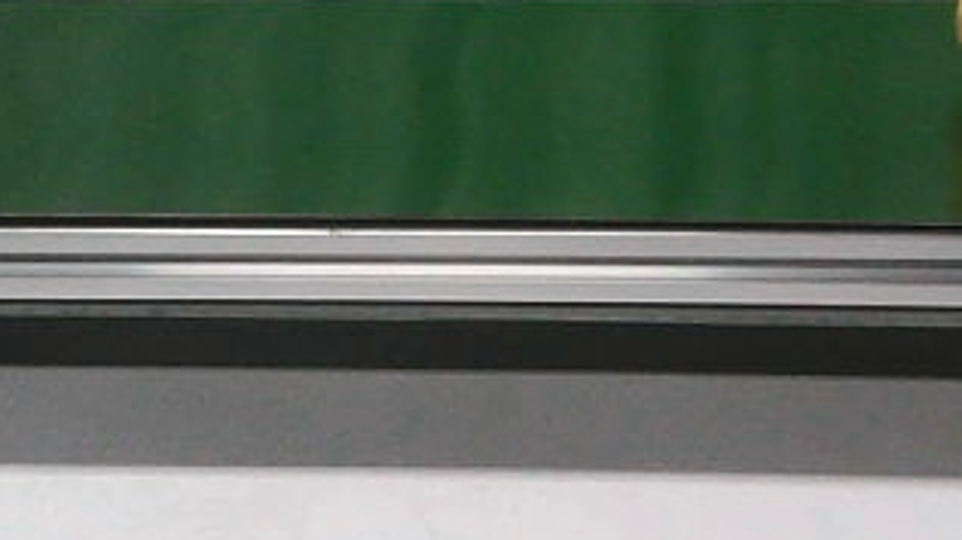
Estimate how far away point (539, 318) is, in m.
0.44
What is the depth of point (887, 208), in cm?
35.4
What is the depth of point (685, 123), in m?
0.40
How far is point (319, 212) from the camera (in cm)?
36.3
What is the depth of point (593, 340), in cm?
43.3
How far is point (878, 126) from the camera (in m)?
0.40
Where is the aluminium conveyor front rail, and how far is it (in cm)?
(93, 270), 36.9 cm
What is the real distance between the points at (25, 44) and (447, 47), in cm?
13.0
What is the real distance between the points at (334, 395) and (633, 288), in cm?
9.7
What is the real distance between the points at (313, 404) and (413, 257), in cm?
6.5
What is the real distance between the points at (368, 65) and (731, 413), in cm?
14.6
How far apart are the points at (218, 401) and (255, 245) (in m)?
0.07
